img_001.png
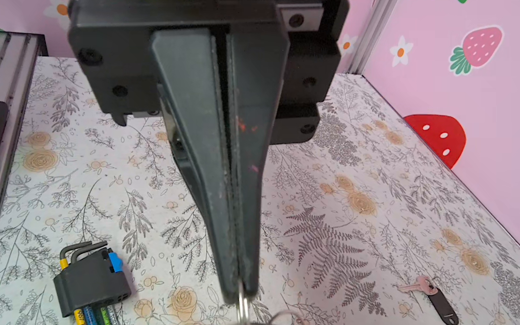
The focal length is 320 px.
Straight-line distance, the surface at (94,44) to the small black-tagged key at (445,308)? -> approximately 45.6 cm
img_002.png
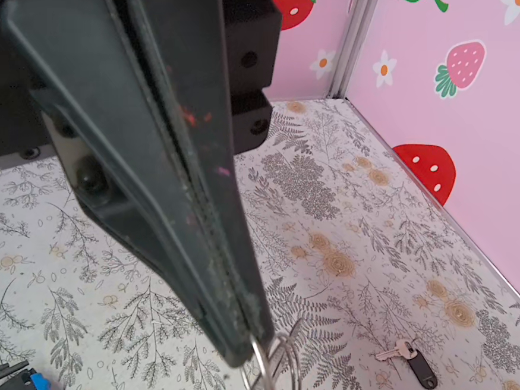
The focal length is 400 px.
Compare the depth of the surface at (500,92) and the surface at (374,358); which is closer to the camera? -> the surface at (374,358)
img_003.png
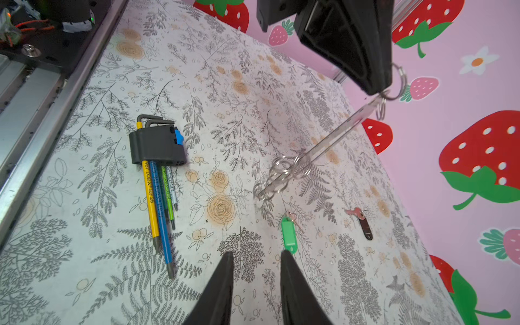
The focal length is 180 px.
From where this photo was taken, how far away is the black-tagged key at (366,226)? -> approximately 37.4 cm
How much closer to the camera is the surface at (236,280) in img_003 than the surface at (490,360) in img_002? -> 24.4 cm
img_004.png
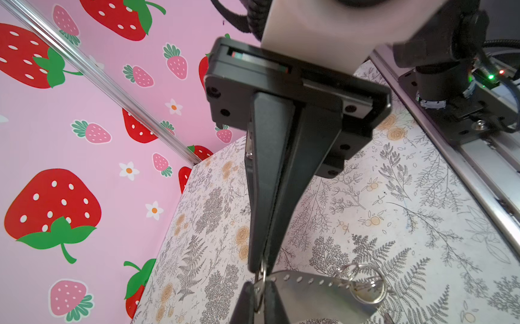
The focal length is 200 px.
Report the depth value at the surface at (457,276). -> approximately 20.6 cm
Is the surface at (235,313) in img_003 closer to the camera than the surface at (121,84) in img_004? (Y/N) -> Y
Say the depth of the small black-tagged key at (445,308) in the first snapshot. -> approximately 40.0 cm
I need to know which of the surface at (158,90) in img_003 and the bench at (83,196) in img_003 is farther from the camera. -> the surface at (158,90) in img_003
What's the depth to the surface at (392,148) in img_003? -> approximately 58.6 cm
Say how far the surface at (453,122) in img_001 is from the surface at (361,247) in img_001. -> approximately 37.5 cm
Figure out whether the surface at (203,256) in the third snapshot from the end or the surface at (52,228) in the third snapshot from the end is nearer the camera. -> the surface at (203,256) in the third snapshot from the end
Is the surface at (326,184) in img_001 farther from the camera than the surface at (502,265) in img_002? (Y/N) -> N
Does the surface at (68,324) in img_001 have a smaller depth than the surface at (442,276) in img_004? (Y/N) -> N
